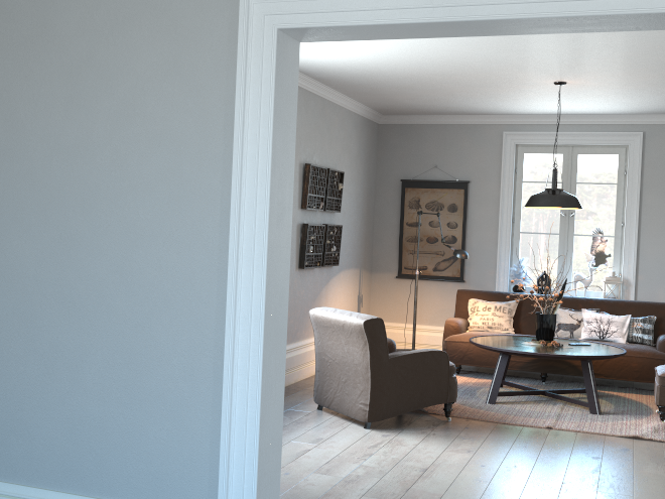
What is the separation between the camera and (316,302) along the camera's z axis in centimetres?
866

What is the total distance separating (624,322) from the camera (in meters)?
8.75

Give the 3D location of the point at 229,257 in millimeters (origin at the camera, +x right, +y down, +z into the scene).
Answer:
(-357, 28, 3071)

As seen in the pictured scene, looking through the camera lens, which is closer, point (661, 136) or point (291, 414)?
point (291, 414)

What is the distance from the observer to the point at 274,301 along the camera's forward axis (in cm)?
314

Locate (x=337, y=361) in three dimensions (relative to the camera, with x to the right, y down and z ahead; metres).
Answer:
(0.03, 0.83, 6.65)

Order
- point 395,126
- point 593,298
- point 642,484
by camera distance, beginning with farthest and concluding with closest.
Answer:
point 395,126
point 593,298
point 642,484

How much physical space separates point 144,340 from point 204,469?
51cm

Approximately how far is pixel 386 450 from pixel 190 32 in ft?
11.2

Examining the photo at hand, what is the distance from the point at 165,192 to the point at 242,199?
0.32m

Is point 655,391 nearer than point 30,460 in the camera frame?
No

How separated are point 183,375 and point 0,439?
853 mm

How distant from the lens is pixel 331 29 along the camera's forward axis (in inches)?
119

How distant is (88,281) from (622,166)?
7540 mm

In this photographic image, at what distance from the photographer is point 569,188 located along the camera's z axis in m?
9.78

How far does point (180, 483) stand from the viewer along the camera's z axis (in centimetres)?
318

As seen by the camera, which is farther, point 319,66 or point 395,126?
point 395,126

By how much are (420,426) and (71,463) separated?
3591mm

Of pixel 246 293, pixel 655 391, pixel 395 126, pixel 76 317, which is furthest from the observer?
pixel 395 126

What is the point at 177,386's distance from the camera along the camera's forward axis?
10.4 feet

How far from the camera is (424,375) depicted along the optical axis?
21.4 ft

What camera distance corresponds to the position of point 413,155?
10286 millimetres

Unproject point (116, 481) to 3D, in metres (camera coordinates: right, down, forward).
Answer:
(-0.80, 0.85, 3.27)
